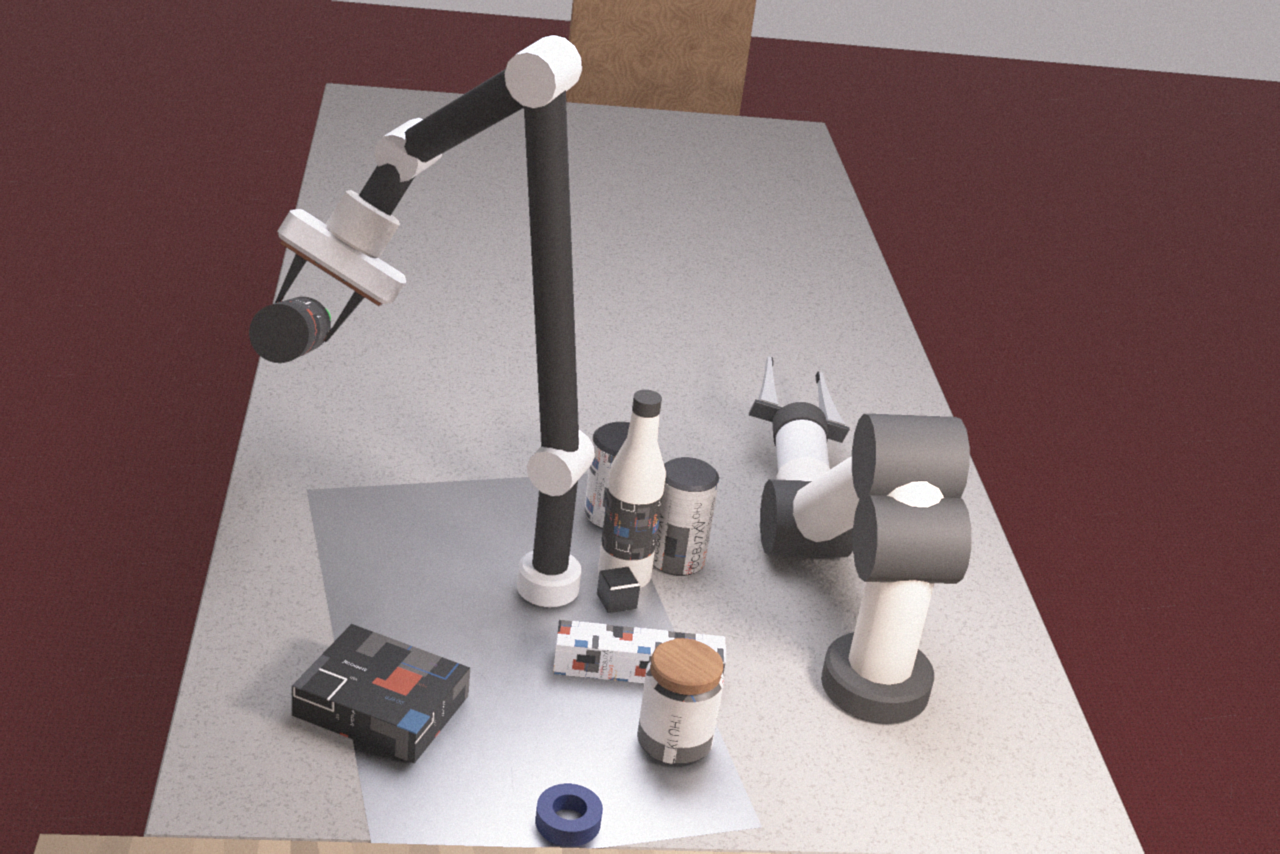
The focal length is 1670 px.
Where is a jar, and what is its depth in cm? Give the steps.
Pixel: (680, 701)
Opposite edges: (670, 763), (691, 639)
Size in pixels = √((691 − 670)² + (763 − 639)²) = 126 px
Real size ≈ 12.1 cm
Depth = focal length × real size ÷ size in pixels = 1670 × 12.1 ÷ 126 = 160.4 cm
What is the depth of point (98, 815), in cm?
254.2
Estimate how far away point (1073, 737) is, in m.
1.716
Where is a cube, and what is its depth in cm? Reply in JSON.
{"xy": [618, 589], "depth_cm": 179.0}
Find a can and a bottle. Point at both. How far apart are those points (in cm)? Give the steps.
Can: at (685, 516), depth ≈ 182.9 cm
Bottle: at (289, 329), depth ≈ 167.8 cm
Offset across the image ≈ 44.7 cm
Depth offset = 182.9 − 167.8 = 15.1 cm
Straight-line distance = √(offset across the image² + depth offset²) = √(44.7² + 15.1²) = 47.2 cm
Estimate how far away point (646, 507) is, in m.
1.788
